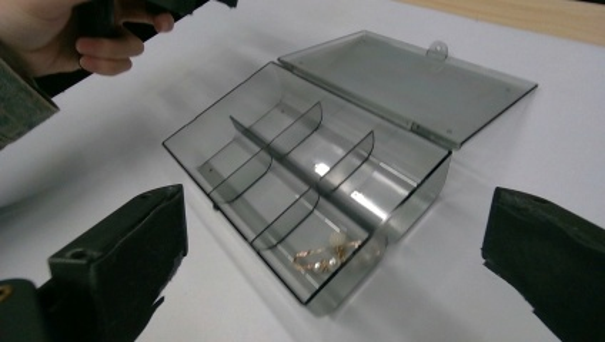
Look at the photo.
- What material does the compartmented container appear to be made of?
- Transparent grey plastic
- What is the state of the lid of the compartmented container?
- Open
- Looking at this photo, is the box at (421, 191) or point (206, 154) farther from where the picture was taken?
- Point (206, 154).
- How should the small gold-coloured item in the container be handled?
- It should be grasped gently and lifted slowly, as it appears small and delicate.
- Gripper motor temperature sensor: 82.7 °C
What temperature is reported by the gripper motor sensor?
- The gripper motor sensor reports a temperature of 82.7 °C.
